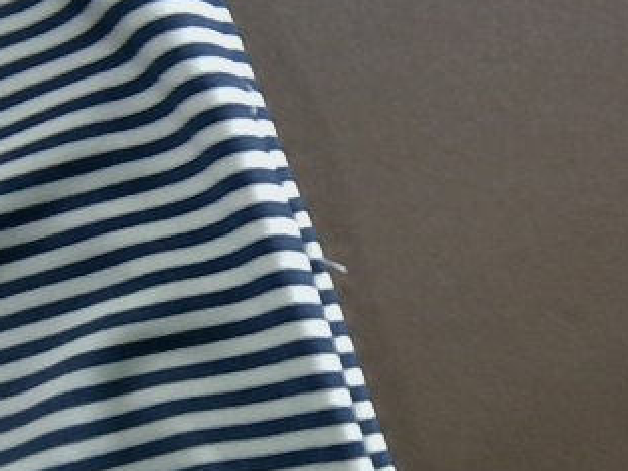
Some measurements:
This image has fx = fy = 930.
(1) how far away is the spot at (204,216) from the camera in this shot
Solution: 178 mm.
(2) i need the depth for the spot at (99,174)
Solution: 185 mm.
(3) How far off is the spot at (403,389) from whoever took this picture?
Solution: 168 mm.
